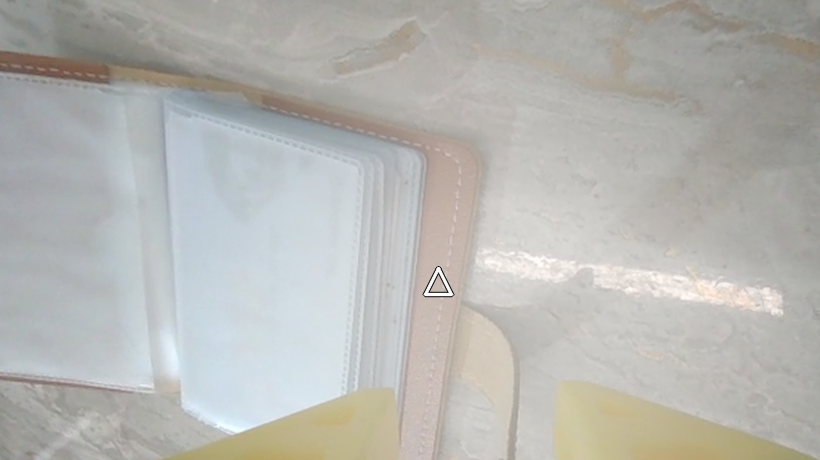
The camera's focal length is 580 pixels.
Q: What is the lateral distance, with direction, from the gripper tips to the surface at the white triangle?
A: 0.8cm to the left
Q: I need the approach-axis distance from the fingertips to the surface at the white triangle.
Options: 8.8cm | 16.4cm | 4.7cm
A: 4.7cm
